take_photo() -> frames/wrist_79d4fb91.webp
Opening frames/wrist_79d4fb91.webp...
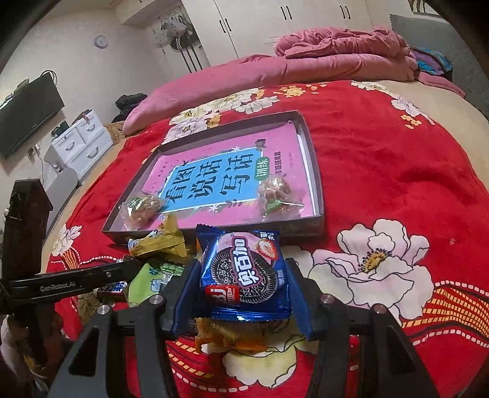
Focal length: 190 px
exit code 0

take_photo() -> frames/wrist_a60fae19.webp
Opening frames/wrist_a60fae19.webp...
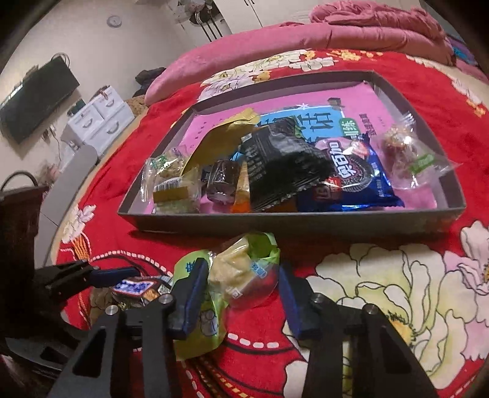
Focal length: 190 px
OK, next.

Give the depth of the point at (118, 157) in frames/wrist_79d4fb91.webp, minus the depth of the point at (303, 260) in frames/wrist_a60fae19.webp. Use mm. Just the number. 383
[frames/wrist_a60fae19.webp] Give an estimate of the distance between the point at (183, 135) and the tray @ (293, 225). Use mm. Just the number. 240
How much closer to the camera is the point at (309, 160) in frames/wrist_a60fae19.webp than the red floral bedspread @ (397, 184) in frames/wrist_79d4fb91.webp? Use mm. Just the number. 71
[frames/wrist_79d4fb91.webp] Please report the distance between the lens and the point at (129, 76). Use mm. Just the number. 1700
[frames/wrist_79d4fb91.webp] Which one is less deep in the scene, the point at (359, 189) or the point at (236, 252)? point at (236, 252)
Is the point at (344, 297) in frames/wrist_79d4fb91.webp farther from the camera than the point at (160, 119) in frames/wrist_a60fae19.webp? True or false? false
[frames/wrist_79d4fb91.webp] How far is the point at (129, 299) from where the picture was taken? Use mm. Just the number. 131
